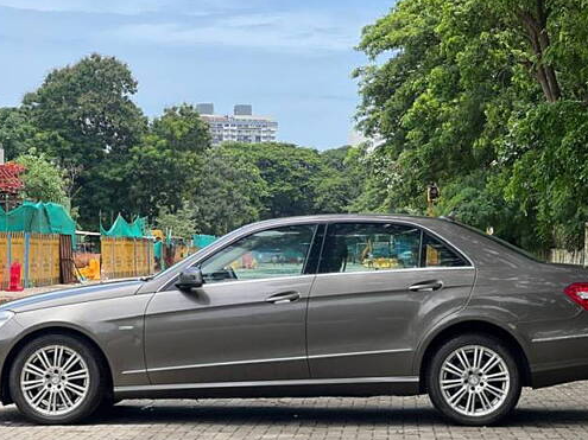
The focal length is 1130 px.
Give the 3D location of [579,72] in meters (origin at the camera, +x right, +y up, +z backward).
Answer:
(5.03, 2.60, -19.90)

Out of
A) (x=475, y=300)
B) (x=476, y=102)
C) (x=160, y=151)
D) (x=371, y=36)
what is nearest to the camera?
(x=475, y=300)

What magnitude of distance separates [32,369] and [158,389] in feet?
3.51

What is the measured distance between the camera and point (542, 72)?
78.4ft

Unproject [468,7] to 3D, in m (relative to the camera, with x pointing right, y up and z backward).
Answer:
(3.89, 4.74, -25.15)

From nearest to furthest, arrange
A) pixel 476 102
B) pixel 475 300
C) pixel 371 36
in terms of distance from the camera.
pixel 475 300 < pixel 476 102 < pixel 371 36

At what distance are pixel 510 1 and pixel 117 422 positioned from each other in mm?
10825

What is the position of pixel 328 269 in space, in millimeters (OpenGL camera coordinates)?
(285, -413, -9374)

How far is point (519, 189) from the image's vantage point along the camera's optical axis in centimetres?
2119

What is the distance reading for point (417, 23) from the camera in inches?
1415

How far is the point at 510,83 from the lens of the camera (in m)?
32.7

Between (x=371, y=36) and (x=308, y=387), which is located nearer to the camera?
(x=308, y=387)

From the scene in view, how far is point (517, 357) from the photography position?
30.1 feet

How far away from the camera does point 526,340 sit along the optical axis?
9.08 metres

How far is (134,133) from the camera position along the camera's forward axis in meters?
79.3

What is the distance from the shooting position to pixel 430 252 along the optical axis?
9370 mm

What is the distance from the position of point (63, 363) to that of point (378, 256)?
9.01ft

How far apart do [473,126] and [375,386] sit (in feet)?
85.0

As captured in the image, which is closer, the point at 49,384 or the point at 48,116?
the point at 49,384

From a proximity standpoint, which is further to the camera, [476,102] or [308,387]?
[476,102]

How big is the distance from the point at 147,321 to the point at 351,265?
1.73 m

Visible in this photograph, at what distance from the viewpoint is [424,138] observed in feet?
123

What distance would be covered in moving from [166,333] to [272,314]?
34.6 inches
